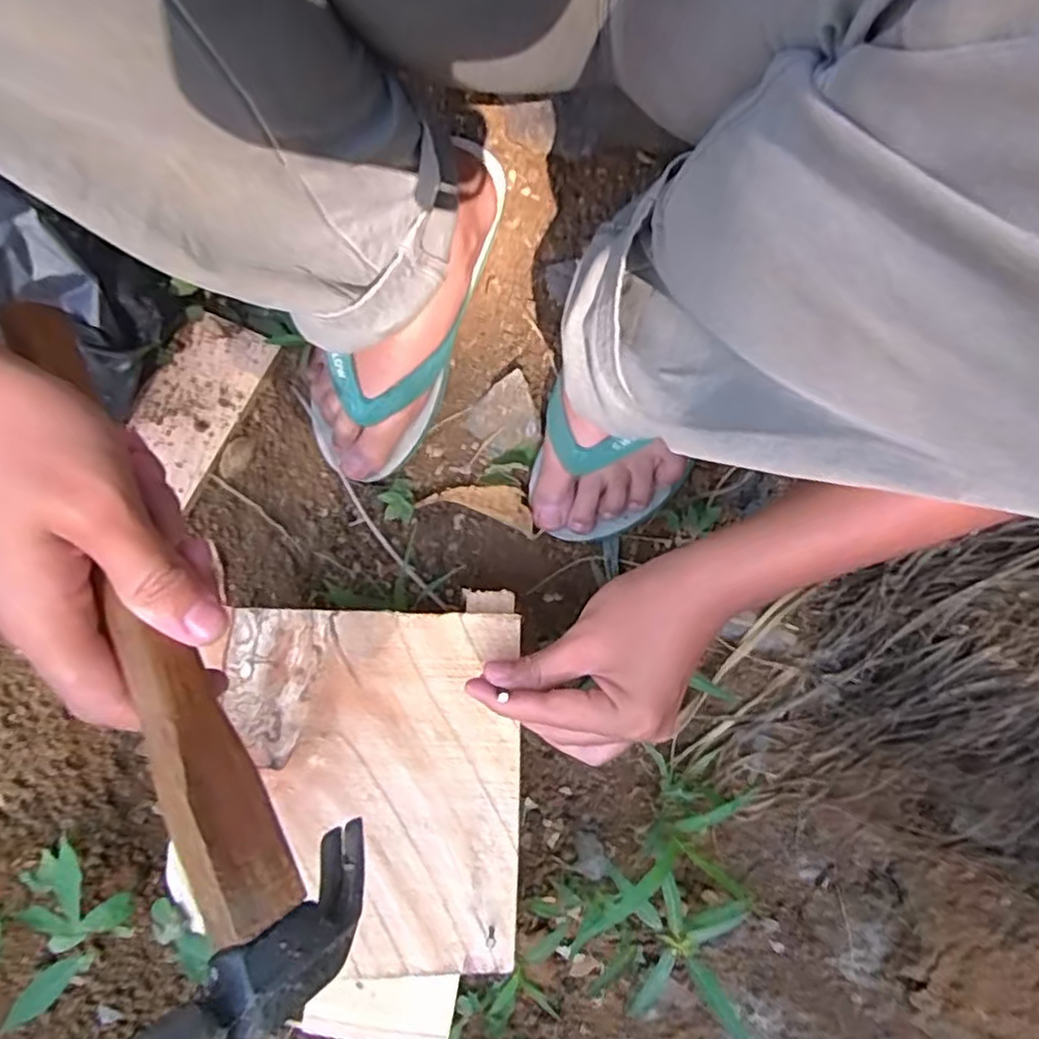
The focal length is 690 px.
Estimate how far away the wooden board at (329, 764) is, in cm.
39.6
